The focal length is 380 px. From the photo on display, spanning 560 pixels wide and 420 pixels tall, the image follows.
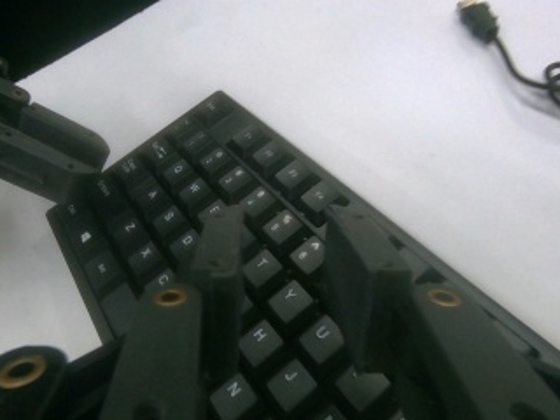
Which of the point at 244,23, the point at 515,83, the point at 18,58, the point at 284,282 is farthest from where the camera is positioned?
the point at 18,58

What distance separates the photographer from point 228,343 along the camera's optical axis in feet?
0.241

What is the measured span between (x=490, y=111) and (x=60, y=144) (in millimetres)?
224

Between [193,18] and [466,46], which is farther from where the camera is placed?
[193,18]

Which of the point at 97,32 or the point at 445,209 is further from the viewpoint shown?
the point at 97,32

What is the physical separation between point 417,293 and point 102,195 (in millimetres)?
179

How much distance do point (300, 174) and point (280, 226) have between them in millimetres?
29

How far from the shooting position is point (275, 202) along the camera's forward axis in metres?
0.175

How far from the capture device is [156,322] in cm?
6.1

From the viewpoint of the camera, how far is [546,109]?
20.9cm

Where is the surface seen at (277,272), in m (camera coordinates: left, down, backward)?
(0.001, 0.025, -0.156)

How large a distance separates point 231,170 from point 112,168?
75mm

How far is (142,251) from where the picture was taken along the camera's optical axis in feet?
0.575

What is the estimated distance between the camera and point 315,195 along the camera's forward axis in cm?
17.3

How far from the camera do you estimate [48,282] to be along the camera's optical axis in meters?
0.197

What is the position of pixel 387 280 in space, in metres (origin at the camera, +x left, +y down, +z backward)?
(-0.020, 0.013, -0.073)

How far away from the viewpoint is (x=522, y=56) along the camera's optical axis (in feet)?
0.770

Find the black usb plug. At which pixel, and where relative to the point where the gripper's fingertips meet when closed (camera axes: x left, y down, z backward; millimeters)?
[478,20], offset (-124, -126, -135)
